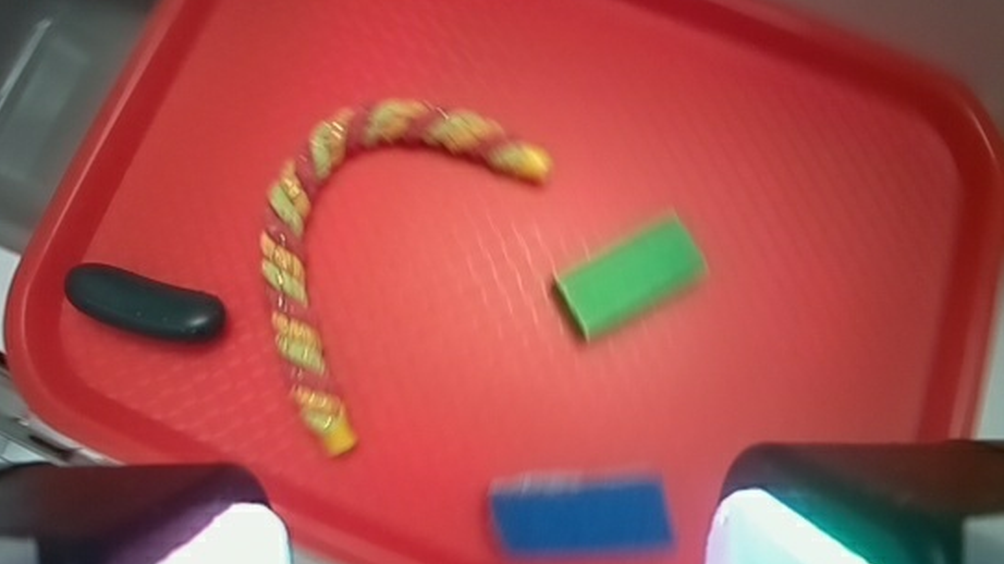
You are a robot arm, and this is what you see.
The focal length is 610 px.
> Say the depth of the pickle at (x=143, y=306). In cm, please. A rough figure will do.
Approximately 25 cm.
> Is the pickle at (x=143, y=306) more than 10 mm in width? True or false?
true
